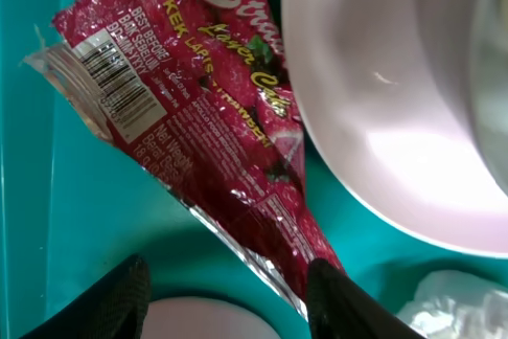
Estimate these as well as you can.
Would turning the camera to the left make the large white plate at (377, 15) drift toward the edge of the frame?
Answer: yes
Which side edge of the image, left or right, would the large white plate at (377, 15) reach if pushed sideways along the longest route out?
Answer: left
